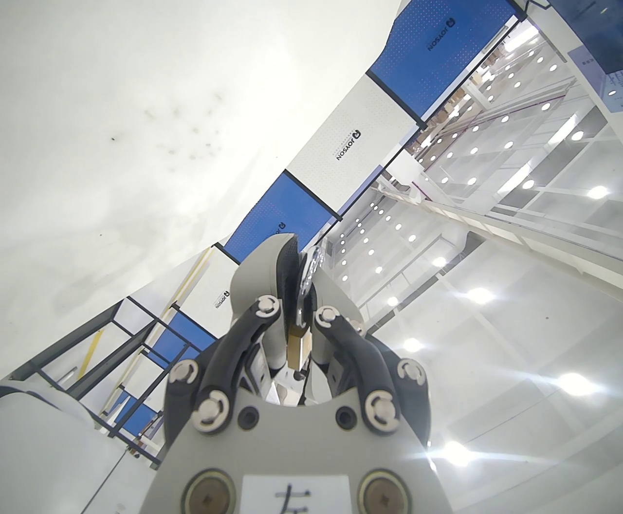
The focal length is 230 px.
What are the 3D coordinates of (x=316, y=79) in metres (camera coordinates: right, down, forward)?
(0.018, -0.239, 0.304)

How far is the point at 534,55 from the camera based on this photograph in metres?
6.463

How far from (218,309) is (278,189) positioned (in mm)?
2343

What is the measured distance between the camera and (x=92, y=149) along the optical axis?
0.118m

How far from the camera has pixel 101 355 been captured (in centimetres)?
264.5

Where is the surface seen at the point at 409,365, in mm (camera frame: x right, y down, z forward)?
(35, 36, 76)

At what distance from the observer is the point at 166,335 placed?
428.6 cm

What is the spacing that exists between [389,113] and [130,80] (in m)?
2.994

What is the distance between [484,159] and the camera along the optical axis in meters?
6.879

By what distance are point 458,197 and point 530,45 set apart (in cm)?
568.5

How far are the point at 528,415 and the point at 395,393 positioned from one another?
257.31 inches

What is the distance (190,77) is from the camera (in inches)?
5.30

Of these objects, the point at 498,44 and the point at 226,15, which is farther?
the point at 498,44

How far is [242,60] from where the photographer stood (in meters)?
0.159

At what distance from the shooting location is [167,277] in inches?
114.34

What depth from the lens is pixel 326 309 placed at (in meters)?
0.096

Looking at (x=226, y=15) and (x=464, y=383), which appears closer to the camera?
(x=226, y=15)

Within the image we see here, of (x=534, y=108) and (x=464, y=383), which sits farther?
(x=534, y=108)

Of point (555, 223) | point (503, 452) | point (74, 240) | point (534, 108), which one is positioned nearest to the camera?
point (74, 240)

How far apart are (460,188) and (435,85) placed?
5.885 metres

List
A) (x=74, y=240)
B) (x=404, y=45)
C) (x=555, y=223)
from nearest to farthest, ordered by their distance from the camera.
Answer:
(x=74, y=240) → (x=404, y=45) → (x=555, y=223)

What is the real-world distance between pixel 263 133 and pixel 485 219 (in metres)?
7.194

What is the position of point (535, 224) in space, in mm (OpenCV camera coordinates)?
(5294, -755, 5000)
